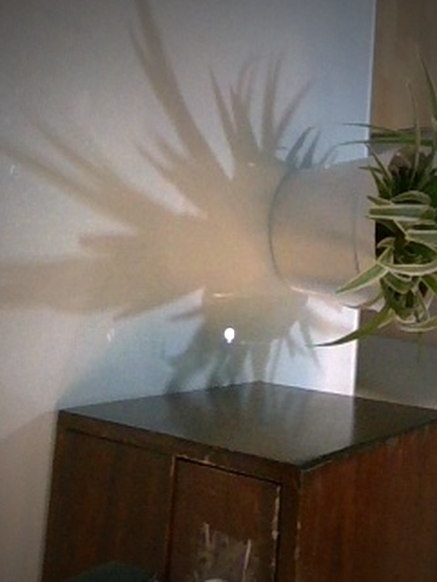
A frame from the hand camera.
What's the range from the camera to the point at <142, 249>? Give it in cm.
61.0 centimetres from the camera.
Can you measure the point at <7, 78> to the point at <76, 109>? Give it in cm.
Looks like 6.4 centimetres.
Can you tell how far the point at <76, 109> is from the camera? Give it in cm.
It's about 54.1 centimetres away.
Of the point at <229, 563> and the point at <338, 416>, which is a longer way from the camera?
Farther: the point at <338, 416>
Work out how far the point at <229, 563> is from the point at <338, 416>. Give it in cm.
approx 17.6 centimetres
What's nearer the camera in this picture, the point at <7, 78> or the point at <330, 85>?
The point at <7, 78> is in front.
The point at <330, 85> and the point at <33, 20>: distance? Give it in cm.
I'd say 44.1 centimetres.
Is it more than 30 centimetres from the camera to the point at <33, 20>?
yep
